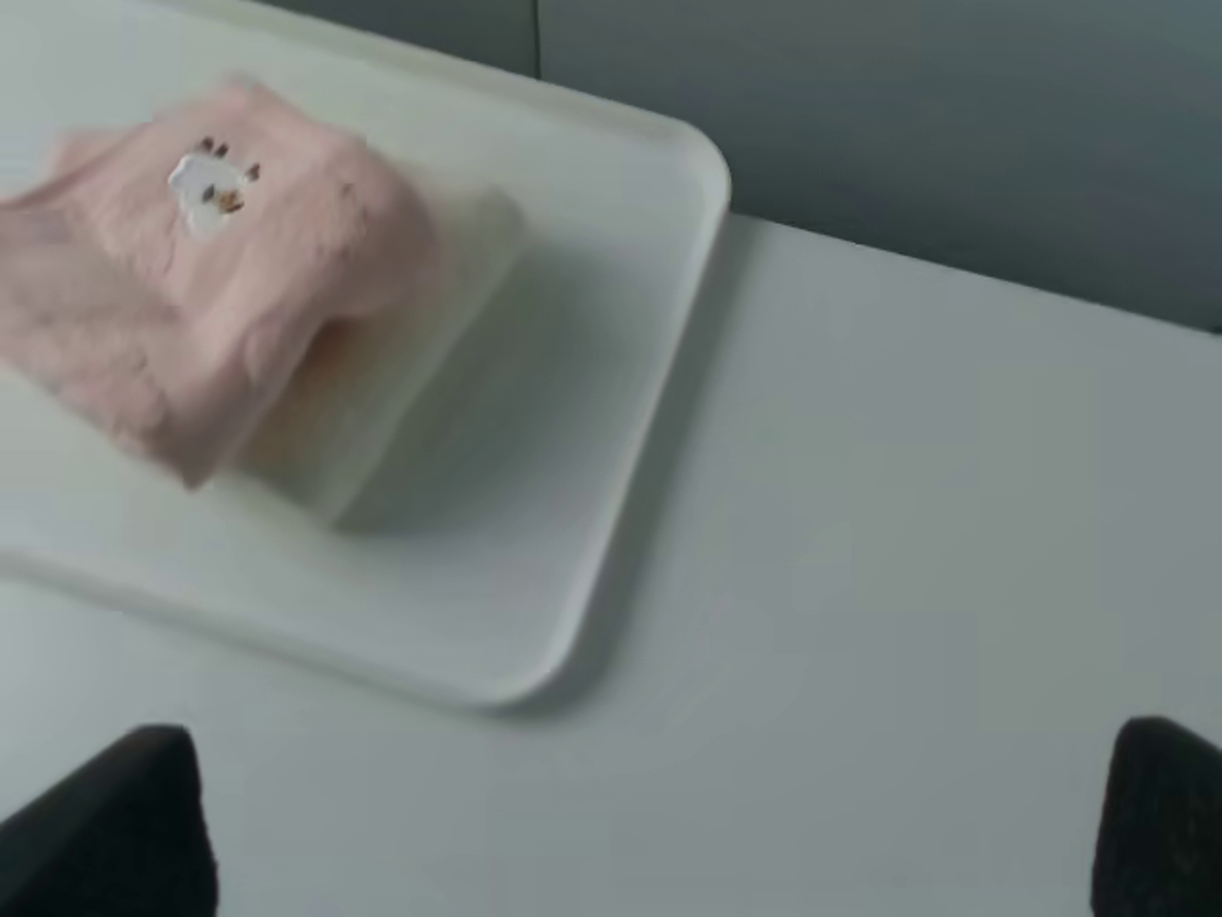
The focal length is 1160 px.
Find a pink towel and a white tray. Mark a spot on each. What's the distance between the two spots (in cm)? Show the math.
Pink towel: pixel (188, 247), depth ≈ 39.9 cm
White tray: pixel (461, 602), depth ≈ 42.7 cm
Difference in the image plane ≈ 15.3 cm
Depth difference = 42.7 - 39.9 = 2.8 cm
Straight-line distance = sqrt(difference in the image plane^2 + depth difference^2) = sqrt(15.3^2 + 2.8^2) = 15.6 cm
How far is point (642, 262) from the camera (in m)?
0.481
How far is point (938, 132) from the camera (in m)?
0.539
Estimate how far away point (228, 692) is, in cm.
41.1
